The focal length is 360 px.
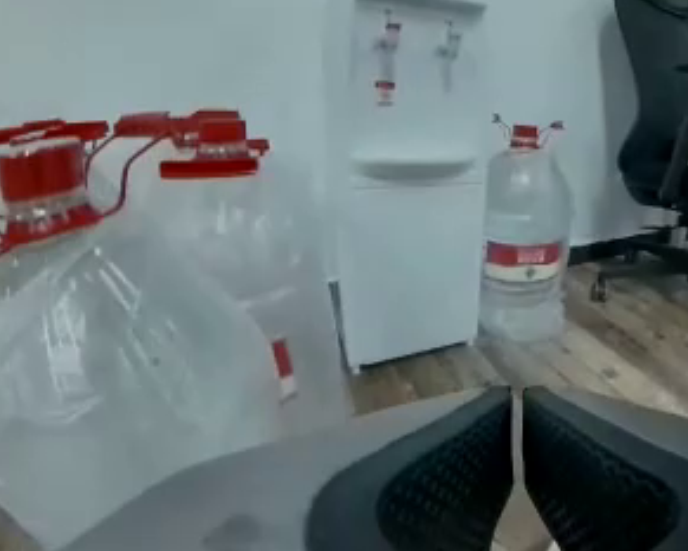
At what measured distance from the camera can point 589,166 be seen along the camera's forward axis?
3.019ft

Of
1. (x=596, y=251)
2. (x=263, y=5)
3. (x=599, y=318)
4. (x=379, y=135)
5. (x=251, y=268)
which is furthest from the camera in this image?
(x=596, y=251)

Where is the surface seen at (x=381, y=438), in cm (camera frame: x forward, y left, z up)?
(8.8, -0.7, -4.0)

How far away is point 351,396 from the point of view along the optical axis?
0.707 metres

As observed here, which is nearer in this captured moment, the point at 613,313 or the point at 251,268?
the point at 251,268

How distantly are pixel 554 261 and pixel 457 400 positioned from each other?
2.455 ft

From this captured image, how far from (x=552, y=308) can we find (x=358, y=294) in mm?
468

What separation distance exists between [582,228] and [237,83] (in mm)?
1104

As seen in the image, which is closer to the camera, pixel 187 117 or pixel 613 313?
pixel 187 117

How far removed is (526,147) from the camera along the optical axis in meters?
0.681

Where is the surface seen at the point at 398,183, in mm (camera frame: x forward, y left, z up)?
(596, -85, 155)

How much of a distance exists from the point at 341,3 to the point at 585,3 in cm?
80.7

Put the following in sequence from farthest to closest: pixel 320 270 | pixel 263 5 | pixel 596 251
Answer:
1. pixel 596 251
2. pixel 263 5
3. pixel 320 270

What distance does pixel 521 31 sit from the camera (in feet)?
2.383

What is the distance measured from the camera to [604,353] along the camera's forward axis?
66.0cm

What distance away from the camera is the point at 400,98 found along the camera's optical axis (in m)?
0.565

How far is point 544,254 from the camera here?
69.5 cm

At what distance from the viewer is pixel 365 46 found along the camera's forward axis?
1.702 feet

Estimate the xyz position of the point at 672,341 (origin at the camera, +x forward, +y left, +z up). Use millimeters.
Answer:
(624, -763, -205)

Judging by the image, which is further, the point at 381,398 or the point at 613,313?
the point at 613,313

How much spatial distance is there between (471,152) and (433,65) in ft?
0.564

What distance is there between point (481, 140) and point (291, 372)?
496mm

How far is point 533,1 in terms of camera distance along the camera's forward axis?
68.8cm
